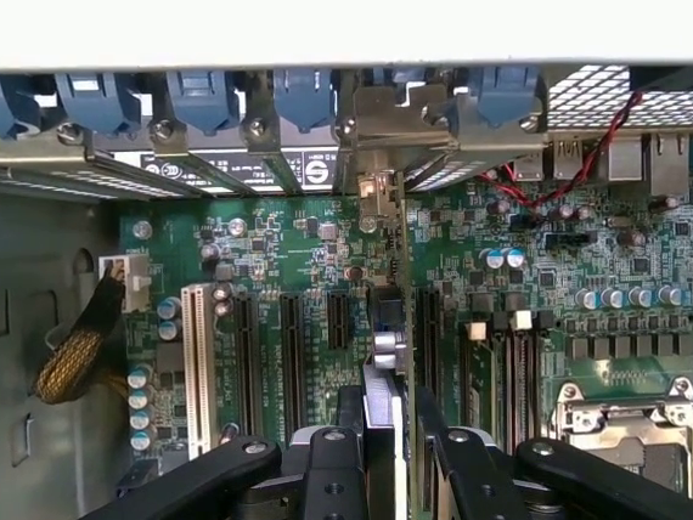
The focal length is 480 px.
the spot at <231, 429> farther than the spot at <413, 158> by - 8.8 cm
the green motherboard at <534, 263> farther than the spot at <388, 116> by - 11.4 cm
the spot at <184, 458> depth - 20.9 cm
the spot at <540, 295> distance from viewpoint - 22.1 cm
